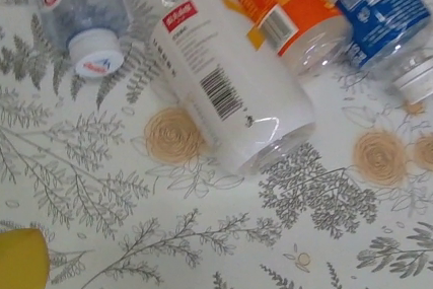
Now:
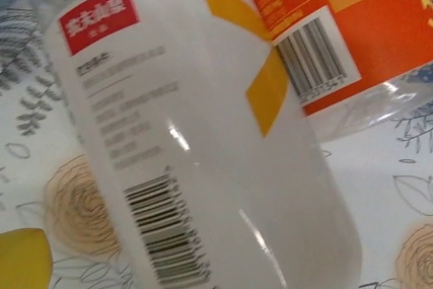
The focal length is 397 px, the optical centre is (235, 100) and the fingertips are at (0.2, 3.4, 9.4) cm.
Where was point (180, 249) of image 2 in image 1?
[228, 97]
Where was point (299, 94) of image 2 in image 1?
[274, 48]
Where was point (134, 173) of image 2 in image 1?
[203, 72]
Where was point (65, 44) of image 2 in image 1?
[166, 29]
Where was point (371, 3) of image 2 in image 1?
out of view
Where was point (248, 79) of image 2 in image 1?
[246, 31]
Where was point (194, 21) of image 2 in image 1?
[220, 10]
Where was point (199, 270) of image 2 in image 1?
[237, 103]
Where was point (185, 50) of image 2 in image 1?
[218, 20]
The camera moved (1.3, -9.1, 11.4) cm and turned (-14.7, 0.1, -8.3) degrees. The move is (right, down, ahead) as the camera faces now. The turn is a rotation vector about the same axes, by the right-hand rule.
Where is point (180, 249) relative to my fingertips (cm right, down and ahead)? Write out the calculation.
In image 1: (228, 97)
Lens distortion: small
Corrected for the turn = (228, 97) rotated by (14.7, -0.1, 8.3) degrees = (235, -8)
Disparity in y = -8 - 249 = -257 px
Pixels from centre = -8 - 100 = -108 px
Depth = (focal length * move down - pixels from centre * move ahead) / disparity = (397 * (-9.1) - (-108) * 11.4) / (-257) = (-3612.7 - (-1231.2)) / (-257) = -2381.5 / (-257) = 9.3 cm
Right of the camera = (x - centre x) * depth / focal length = (180 - 235) * 9.3 / 397 = -1.3 cm
Down from the camera = (y - centre y) * depth / focal length = (249 - 100) * 9.3 / 397 = 3.5 cm
From the fingertips = (right, down, depth) - fingertips = (-1.3, 3.5, 9.3) - (0.2, 3.4, 9.4) = (-1.5, 0.1, -0.1) cm
Between the fingers? yes
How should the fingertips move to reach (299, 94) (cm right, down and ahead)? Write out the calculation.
In image 1: (274, 48)
Lens distortion: small
Corrected for the turn = (274, 48) rotated by (14.7, -0.1, 8.3) degrees = (291, -54)
Disparity in y = -54 - 94 = -148 px
Pixels from centre = -54 - 100 = -154 px
Depth = (focal length * move down - pixels from centre * move ahead) / disparity = (397 * (-9.1) - (-154) * 11.4) / (-148) = (-3612.7 - (-1755.6)) / (-148) = -1857.1 / (-148) = 12.5 cm
Right of the camera = (x - centre x) * depth / focal length = (299 - 235) * 12.5 / 397 = 2.0 cm
Down from the camera = (y - centre y) * depth / focal length = (94 - 100) * 12.5 / 397 = -0.2 cm
From the fingertips = (right, down, depth) - fingertips = (2.0, -0.2, 12.5) - (0.2, 3.4, 9.4) = (1.8, -3.6, 3.1) cm
Between the fingers? no
